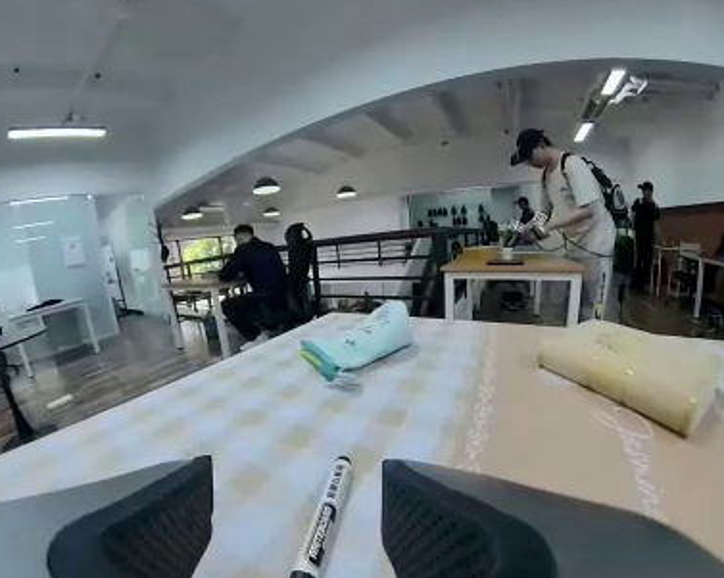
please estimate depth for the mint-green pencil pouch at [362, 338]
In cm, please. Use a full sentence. The range from the camera to the mint-green pencil pouch at [362, 338] is 45.6 cm.
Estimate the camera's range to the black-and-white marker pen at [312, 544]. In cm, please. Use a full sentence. Measured from the camera, the black-and-white marker pen at [312, 544] is 14.7 cm away.
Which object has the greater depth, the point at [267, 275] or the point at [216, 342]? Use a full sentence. Of the point at [267, 275] and the point at [216, 342], the camera is farther from the point at [216, 342].
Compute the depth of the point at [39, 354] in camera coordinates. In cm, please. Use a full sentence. From where the picture was taken, the point at [39, 354] is about 251.8 cm away.
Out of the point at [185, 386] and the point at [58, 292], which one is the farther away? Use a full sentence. In this photo, of the point at [185, 386] and the point at [58, 292], the more distant one is the point at [58, 292].
